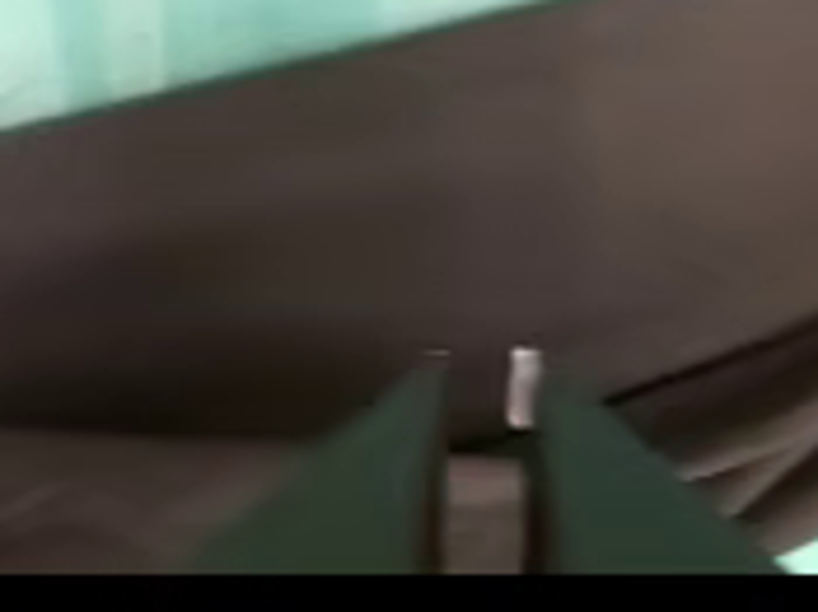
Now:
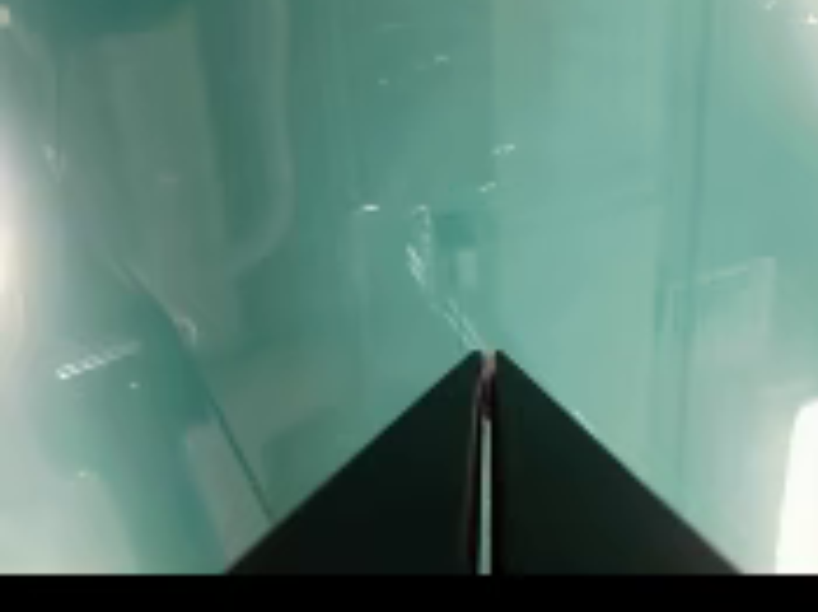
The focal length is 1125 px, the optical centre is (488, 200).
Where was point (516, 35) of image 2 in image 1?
out of view
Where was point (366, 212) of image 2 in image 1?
out of view
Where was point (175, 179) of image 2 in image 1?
out of view
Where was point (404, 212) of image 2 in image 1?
out of view
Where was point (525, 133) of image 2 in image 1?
out of view
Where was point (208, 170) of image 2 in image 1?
out of view
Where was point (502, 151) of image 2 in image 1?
out of view
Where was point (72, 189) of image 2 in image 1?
out of view
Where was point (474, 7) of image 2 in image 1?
out of view
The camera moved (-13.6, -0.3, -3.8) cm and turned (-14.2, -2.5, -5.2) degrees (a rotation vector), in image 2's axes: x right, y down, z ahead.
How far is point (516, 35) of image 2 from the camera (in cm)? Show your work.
Match in image 1: out of view, so can't triangulate
Depth ≈ 29.9 cm
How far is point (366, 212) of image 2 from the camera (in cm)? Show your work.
Match in image 1: out of view, so can't triangulate
Depth ≈ 30.4 cm
